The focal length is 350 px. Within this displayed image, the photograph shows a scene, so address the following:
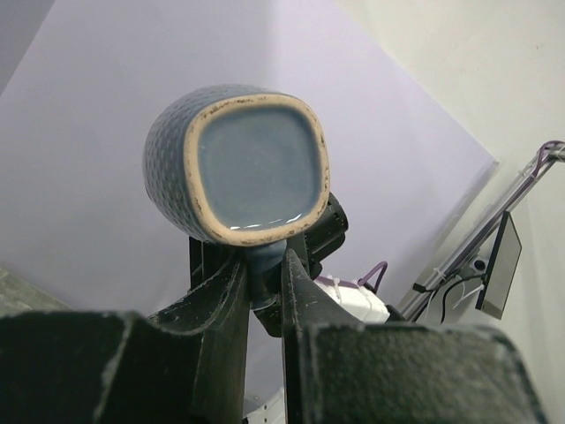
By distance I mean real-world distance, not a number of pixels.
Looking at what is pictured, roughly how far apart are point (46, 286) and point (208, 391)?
0.898 meters

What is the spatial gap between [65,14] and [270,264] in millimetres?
811

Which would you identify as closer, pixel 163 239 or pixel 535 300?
pixel 163 239

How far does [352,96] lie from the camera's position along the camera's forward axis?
2.616 ft

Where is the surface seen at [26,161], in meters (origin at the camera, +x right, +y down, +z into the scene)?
(-0.546, -0.113, 0.730)

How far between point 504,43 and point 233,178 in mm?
1002

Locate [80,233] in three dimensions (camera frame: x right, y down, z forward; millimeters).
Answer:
(-452, 44, 773)

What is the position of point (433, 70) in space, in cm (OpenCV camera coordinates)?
(36.6, -34.7, 82.6)

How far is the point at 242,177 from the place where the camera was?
0.096 meters

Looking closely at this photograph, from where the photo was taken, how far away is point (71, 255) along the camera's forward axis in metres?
0.781

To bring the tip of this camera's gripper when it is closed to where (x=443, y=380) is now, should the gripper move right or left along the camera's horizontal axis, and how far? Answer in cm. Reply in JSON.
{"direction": "right", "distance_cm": 2.0}

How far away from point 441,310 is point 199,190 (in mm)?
877

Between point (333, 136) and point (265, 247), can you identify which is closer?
point (265, 247)

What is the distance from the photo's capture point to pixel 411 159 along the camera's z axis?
2.777ft

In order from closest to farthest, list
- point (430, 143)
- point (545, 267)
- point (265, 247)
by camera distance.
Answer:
1. point (265, 247)
2. point (430, 143)
3. point (545, 267)

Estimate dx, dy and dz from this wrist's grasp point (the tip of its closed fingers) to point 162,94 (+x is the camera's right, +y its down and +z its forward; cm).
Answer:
(-24.5, -27.2, 57.8)

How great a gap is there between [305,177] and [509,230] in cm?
78.7

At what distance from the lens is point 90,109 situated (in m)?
0.720

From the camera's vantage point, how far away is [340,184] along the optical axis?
842 millimetres

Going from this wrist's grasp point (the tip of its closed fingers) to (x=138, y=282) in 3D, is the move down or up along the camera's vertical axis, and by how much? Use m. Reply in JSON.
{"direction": "down", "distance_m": 0.142}

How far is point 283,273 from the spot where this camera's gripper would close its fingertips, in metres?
0.037

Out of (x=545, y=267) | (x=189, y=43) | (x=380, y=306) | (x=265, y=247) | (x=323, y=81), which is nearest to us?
(x=265, y=247)

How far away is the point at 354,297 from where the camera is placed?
0.462 meters

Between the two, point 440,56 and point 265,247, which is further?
point 440,56

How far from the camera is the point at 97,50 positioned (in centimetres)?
69.7

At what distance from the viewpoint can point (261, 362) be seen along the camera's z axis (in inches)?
35.20

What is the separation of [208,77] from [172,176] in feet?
2.299
